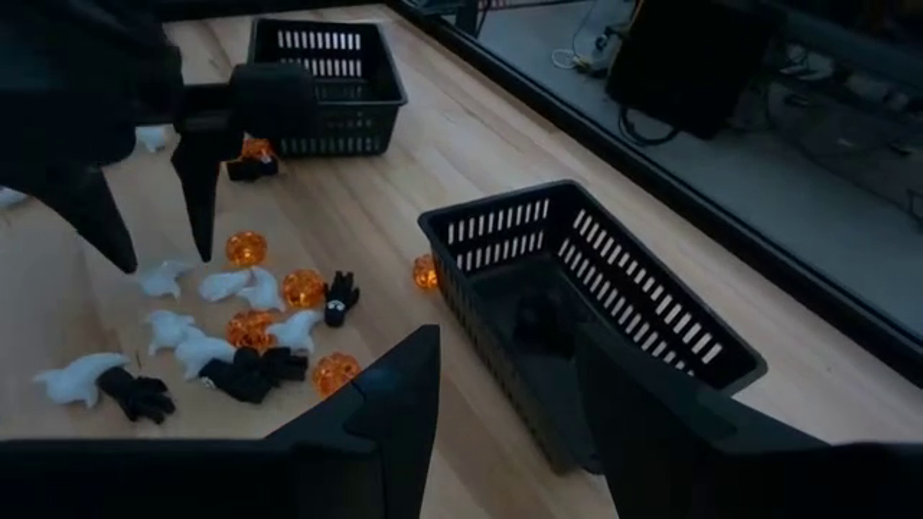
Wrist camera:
The z-distance from the camera to the basket at (534,238) is 12.3 in.
Compared with the jaws, the tiny orange pumpkin trinket at (338,369) is off to the left.
The arm's lateral step to align the jaws with the basket at (534,238) is 1.3 in to the right.
